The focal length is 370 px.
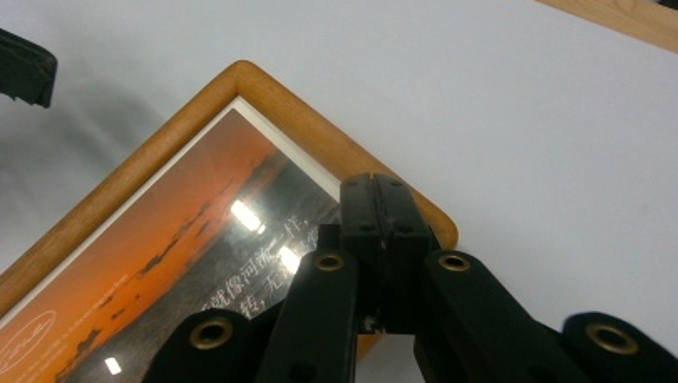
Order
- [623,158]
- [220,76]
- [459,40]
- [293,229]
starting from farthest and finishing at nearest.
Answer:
[459,40], [623,158], [220,76], [293,229]

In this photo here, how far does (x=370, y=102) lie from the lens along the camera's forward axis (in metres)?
0.22

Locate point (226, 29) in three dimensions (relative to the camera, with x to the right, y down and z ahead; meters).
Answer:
(-0.084, -0.122, 0.269)

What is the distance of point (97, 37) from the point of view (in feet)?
0.89

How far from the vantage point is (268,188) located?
13.4 centimetres

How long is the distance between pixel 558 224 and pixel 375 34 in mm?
173

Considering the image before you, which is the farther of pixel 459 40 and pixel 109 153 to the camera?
pixel 459 40

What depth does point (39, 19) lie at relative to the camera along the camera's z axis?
0.941 feet

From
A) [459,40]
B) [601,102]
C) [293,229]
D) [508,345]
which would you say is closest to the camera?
[508,345]

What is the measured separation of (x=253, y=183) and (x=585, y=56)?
9.32 inches

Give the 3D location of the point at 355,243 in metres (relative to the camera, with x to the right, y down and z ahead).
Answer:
(0.004, 0.011, 0.078)

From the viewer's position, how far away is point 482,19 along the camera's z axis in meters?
0.27

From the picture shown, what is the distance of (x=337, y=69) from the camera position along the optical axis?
24.1cm

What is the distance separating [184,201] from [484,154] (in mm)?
153

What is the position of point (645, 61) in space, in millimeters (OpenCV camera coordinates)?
(197, -84, 234)

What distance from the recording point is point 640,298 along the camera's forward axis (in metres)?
0.16

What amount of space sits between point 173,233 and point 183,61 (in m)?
0.17

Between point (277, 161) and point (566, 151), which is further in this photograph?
point (566, 151)

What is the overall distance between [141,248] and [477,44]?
23.8 cm

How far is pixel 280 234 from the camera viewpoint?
12.6 cm

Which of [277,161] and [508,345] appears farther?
[277,161]

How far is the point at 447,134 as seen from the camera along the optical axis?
0.683 ft

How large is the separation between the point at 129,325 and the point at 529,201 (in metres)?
0.18
